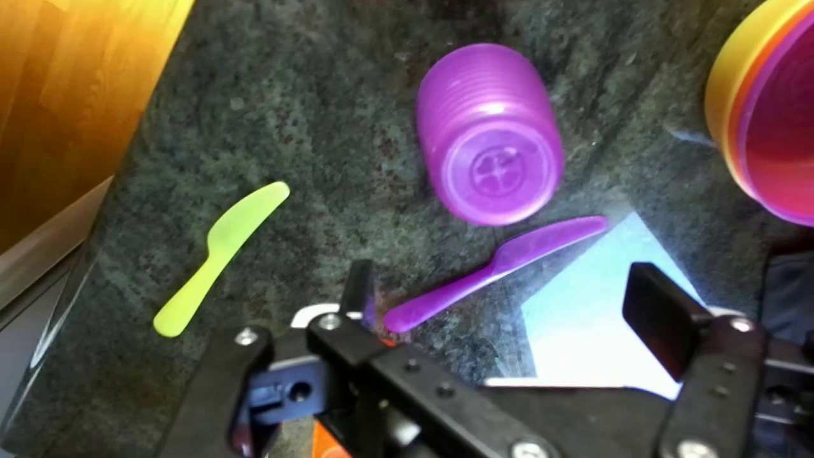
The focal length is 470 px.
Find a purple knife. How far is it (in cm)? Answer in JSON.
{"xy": [506, 259], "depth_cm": 31.8}
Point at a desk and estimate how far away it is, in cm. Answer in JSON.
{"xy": [318, 114], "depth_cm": 27.5}
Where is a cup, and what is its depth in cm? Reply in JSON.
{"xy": [489, 136], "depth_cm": 19.0}
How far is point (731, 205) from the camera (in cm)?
29.4
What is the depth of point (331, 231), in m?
0.317
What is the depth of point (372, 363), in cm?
9.2
